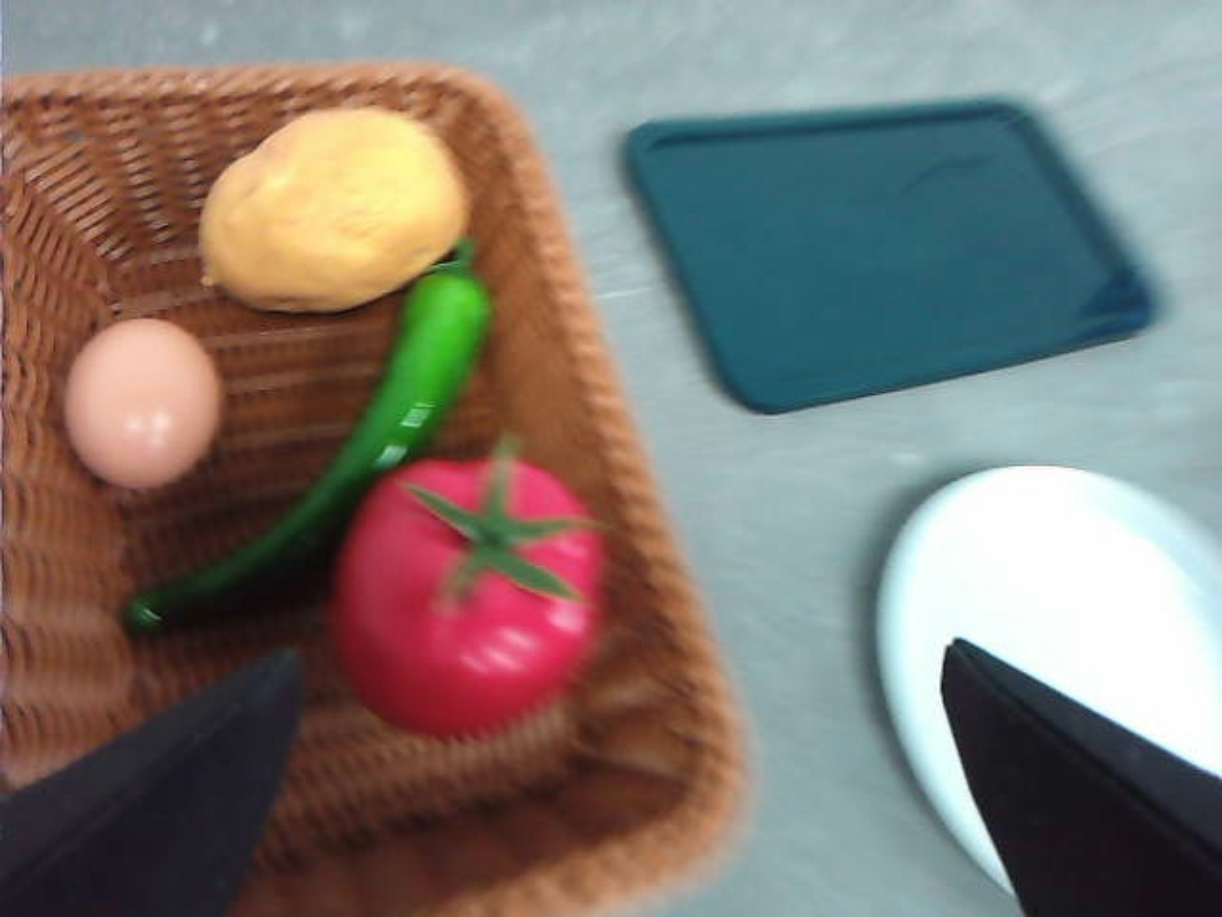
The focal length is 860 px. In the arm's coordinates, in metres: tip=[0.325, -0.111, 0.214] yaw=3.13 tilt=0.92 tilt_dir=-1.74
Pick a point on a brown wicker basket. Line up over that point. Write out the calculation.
Brown wicker basket: pixel (650, 554)
Going straight down, the gripper lands at: (528, 828)
Error right in the picture ≈ 0.031 m
Error up in the picture ≈ 0.075 m
Picture right, in the arm's axes = (cos(yaw), sin(yaw)) = (cos(3.13), sin(3.13)) = (-1.000, 0.012)
Picture up, in the arm's axes = (-sin(yaw), cos(yaw)) = (-0.012, -1.000)
Move = error right * picture right + error up * picture up = 0.031 * (-1.000, 0.012) + 0.075 * (-0.012, -1.000) = (-0.032, -0.075) m
New position = tip + move = (0.325, -0.111) + (-0.032, -0.075) = (0.293, -0.186) m
Length of the move = sqrt((-0.032)^2 + (-0.075)^2) = 0.082 m
Lined up already (within 0.02 m)? 0.082 >= 0.02, so no
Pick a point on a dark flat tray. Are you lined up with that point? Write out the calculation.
Dark flat tray: pixel (879, 251)
Going straight down, the gripper lands at: (528, 828)
Error right in the picture ≈ 0.164 m
Error up in the picture ≈ 0.276 m
Picture right, in the arm's axes = (cos(yaw), sin(yaw)) = (cos(3.13), sin(3.13)) = (-1.000, 0.012)
Picture up, in the arm's axes = (-sin(yaw), cos(yaw)) = (-0.012, -1.000)
Move = error right * picture right + error up * picture up = 0.164 * (-1.000, 0.012) + 0.276 * (-0.012, -1.000) = (-0.167, -0.274) m
New position = tip + move = (0.325, -0.111) + (-0.167, -0.274) = (0.158, -0.385) m
Length of the move = sqrt((-0.167)^2 + (-0.274)^2) = 0.321 m
Lined up (within 0.02 m)? 0.321 >= 0.02, so no
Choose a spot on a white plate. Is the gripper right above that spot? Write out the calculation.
White plate: pixel (1032, 595)
Going straight down, the gripper lands at: (528, 828)
Error right in the picture ≈ 0.211 m
Error up in the picture ≈ 0.101 m
Picture right, in the arm's axes = (cos(yaw), sin(yaw)) = (cos(3.13), sin(3.13)) = (-1.000, 0.012)
Picture up, in the arm's axes = (-sin(yaw), cos(yaw)) = (-0.012, -1.000)
Move = error right * picture right + error up * picture up = 0.211 * (-1.000, 0.012) + 0.101 * (-0.012, -1.000) = (-0.212, -0.098) m
New position = tip + move = (0.325, -0.111) + (-0.212, -0.098) = (0.113, -0.209) m
Length of the move = sqrt((-0.212)^2 + (-0.098)^2) = 0.234 m
Lined up (within 0.02 m)? 0.234 >= 0.02, so no
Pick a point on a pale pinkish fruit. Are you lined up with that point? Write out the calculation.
Pale pinkish fruit: pixel (144, 402)
Going straight down, the gripper lands at: (528, 828)
Error right in the picture ≈ -0.126 m
Error up in the picture ≈ 0.116 m
Picture right, in the arm's axes = (cos(yaw), sin(yaw)) = (cos(3.13), sin(3.13)) = (-1.000, 0.012)
Picture up, in the arm's axes = (-sin(yaw), cos(yaw)) = (-0.012, -1.000)
Move = error right * picture right + error up * picture up = -0.126 * (-1.000, 0.012) + 0.116 * (-0.012, -1.000) = (0.125, -0.118) m
New position = tip + move = (0.325, -0.111) + (0.125, -0.118) = (0.450, -0.229) m
Length of the move = sqrt(0.125^2 + (-0.118)^2) = 0.172 m
Lined up (within 0.02 m)? 0.172 >= 0.02, so no
